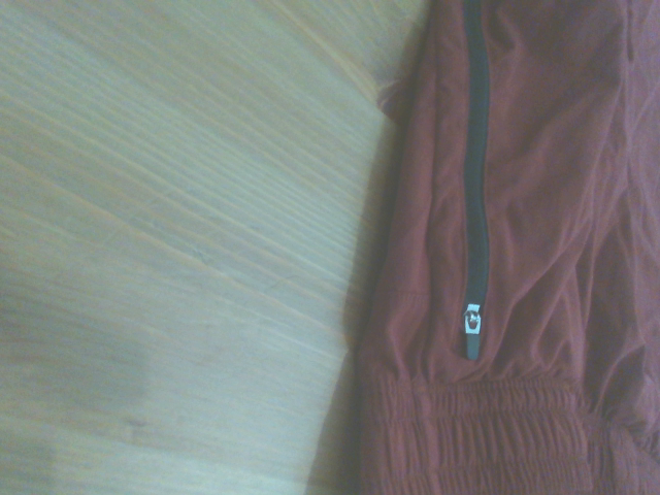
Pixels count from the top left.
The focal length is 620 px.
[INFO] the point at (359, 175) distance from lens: 23.7 centimeters.
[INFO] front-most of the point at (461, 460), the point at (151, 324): The point at (151, 324).
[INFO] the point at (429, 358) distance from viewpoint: 23.2 centimeters.
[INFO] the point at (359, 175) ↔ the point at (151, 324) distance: 9.9 centimeters.
